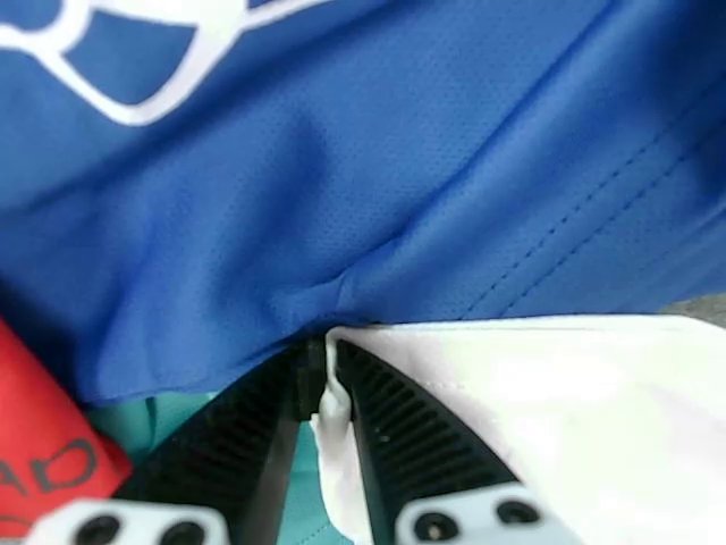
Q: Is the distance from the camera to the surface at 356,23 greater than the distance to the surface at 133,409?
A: No
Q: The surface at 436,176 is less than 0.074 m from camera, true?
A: No
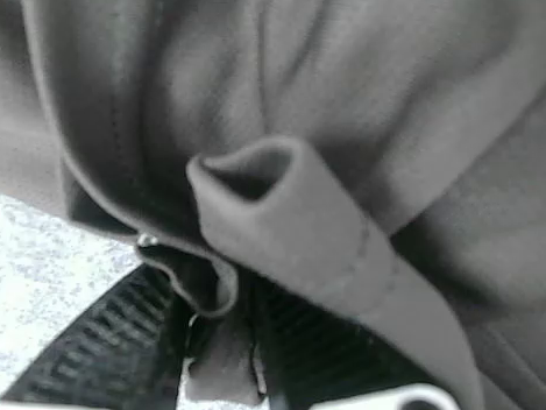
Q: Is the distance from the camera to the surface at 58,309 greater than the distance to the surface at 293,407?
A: Yes
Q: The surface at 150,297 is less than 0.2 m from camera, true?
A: Yes
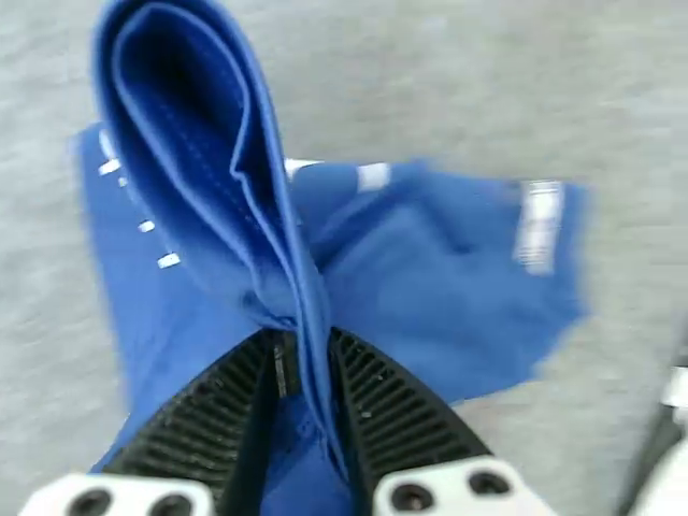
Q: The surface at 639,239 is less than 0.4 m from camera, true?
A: Yes
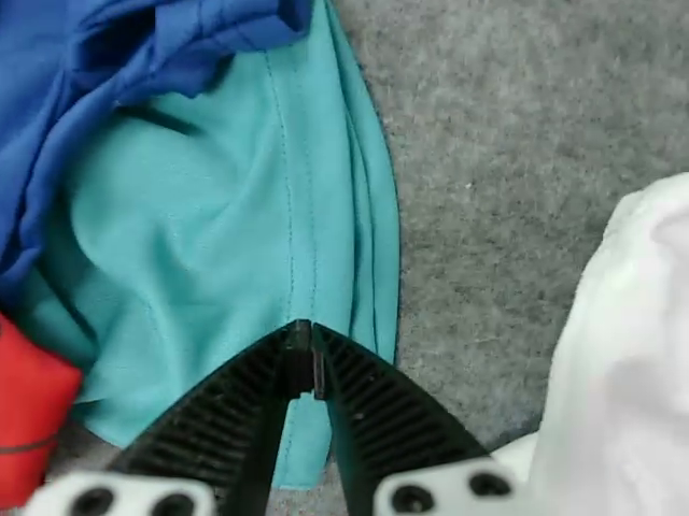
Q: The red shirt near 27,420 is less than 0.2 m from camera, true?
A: Yes
